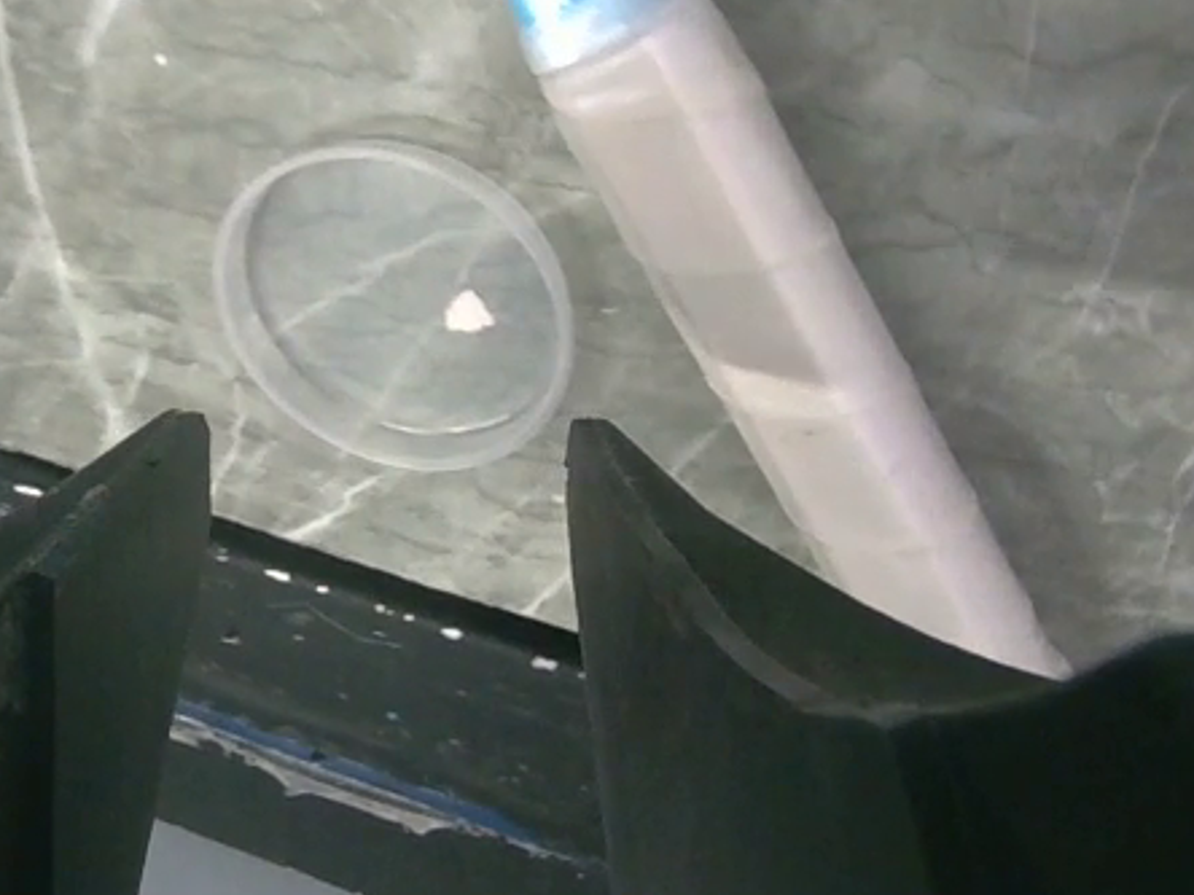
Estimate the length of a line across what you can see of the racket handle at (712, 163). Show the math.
Physical size: about 2.5 cm
Edge pixels: (615, 221), (779, 124)
Apparent size = sqrt((779 - 615)^2 + (221 - 124)^2) = 191 px
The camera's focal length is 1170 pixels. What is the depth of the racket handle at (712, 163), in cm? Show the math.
Depth = focal length * physical size / apparent size = 1170 * 2.5 / 191 = 15.3 cm
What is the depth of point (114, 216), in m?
0.223
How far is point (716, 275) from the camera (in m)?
0.159
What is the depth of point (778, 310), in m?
0.159
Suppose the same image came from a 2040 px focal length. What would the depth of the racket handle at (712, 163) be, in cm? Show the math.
Depth = focal length * physical size / apparent size = 2040 * 2.5 / 191 = 26.7 cm
